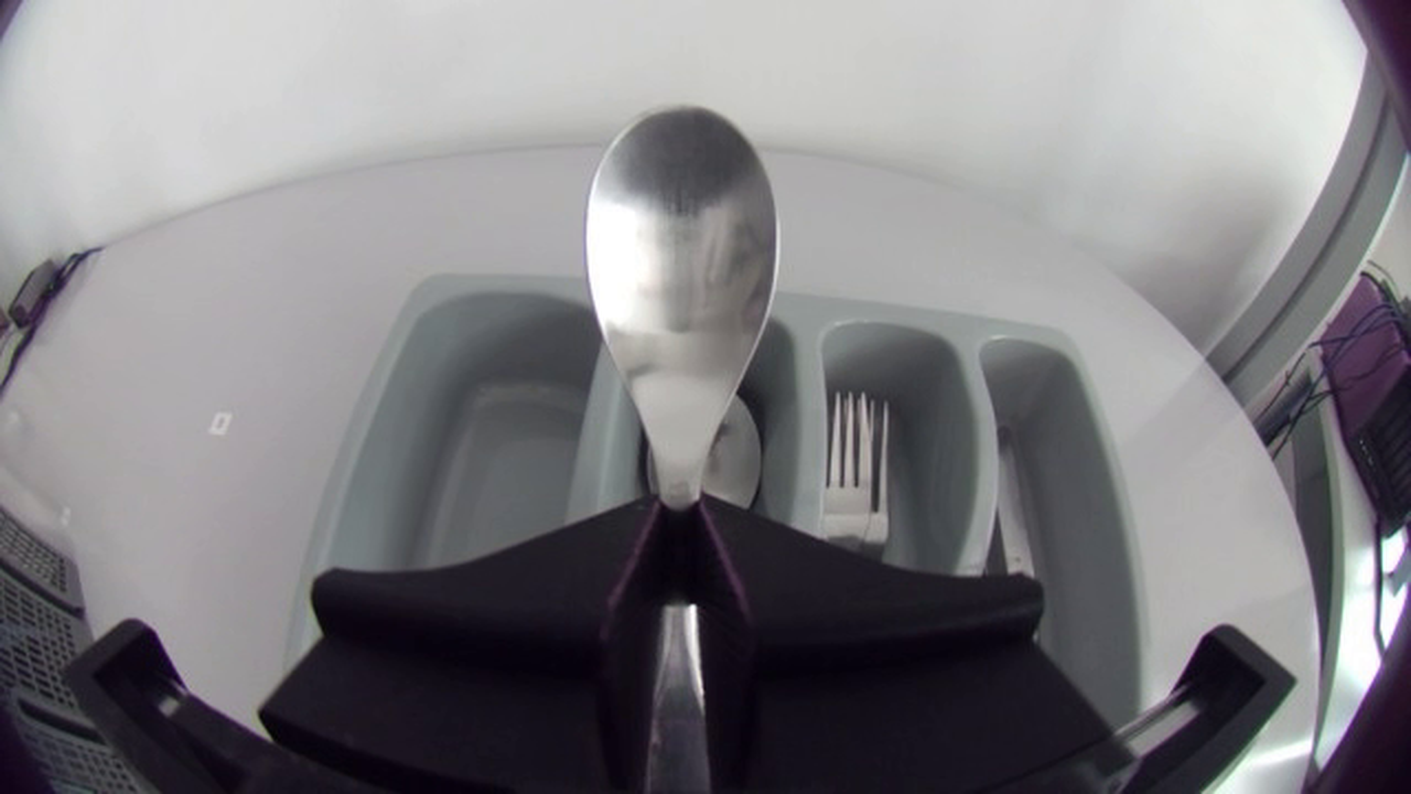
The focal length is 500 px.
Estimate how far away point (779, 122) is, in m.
0.363
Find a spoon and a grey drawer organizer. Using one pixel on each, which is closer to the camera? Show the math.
Spoon: at (684, 228), depth ≈ 9.2 cm
Grey drawer organizer: at (492, 442), depth ≈ 20.0 cm
Comparison: 9.2 < 20.0
Closer: spoon
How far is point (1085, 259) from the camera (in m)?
0.318
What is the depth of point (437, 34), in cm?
28.6
